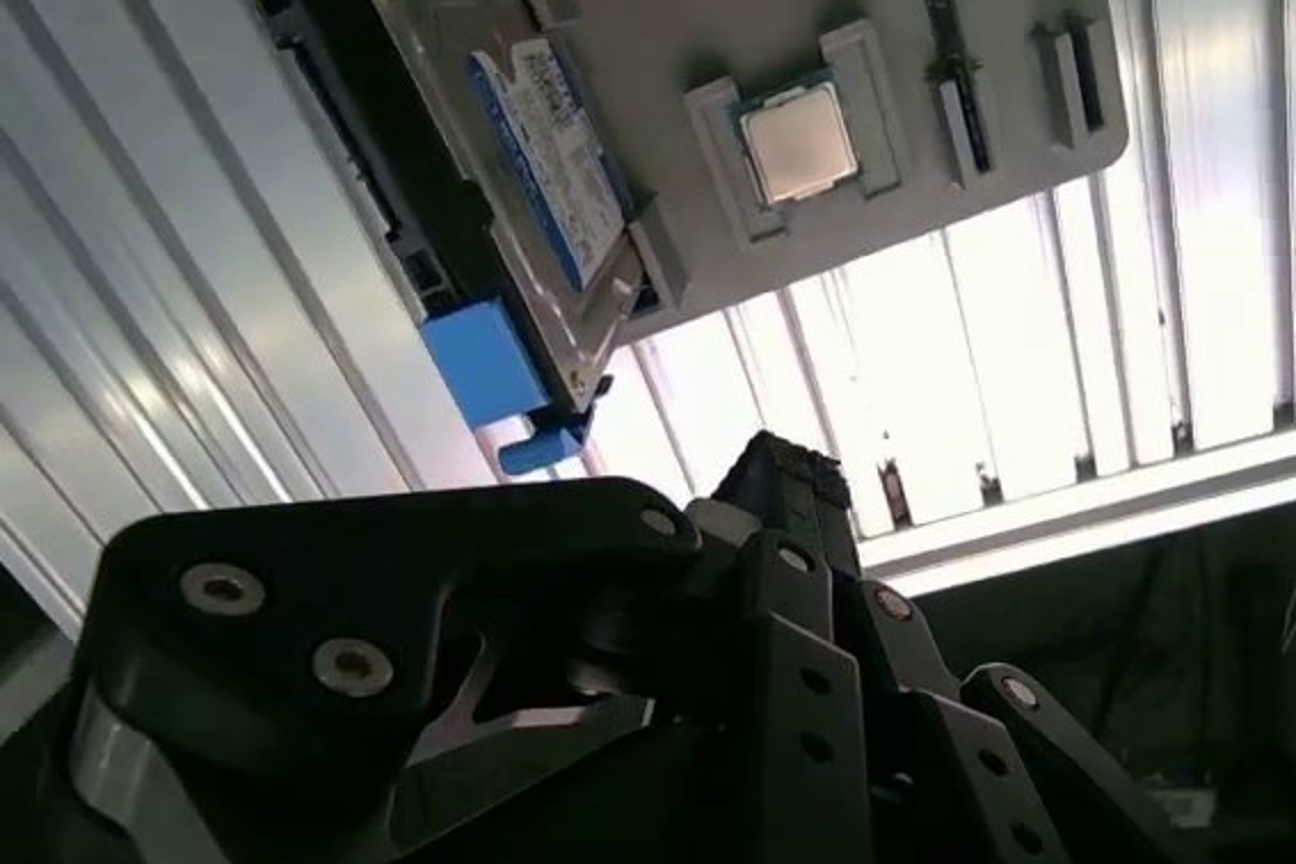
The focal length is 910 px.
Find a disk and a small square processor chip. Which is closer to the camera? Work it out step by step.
Disk: at (552, 136), depth ≈ 25.0 cm
Small square processor chip: at (798, 142), depth ≈ 30.2 cm
Depths: 25.0 < 30.2
Answer: disk
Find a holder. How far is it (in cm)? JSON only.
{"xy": [954, 120], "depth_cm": 28.8}
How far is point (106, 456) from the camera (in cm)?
40.1
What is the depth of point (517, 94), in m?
0.231
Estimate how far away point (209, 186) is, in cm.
33.8
